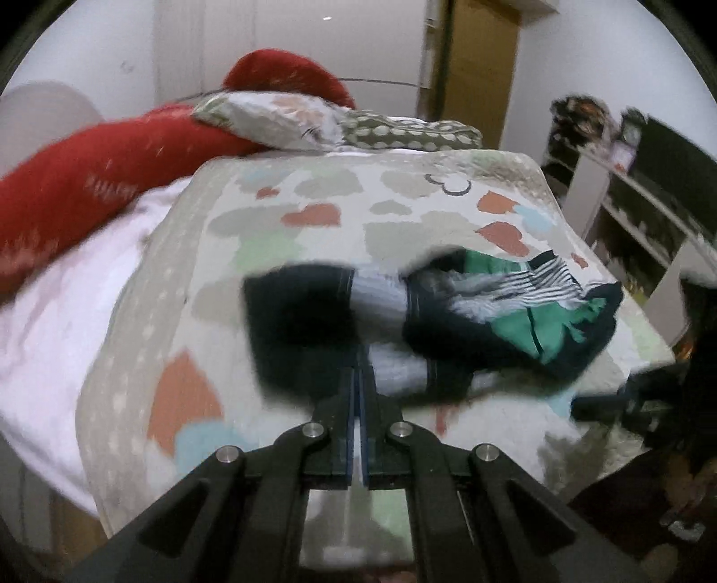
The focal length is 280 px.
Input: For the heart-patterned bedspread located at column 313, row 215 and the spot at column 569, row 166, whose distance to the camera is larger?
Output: The spot at column 569, row 166 is further.
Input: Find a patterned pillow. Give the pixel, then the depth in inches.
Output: column 313, row 121, 25 inches
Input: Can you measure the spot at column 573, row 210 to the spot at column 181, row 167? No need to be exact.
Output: Roughly 79 inches in a straight line.
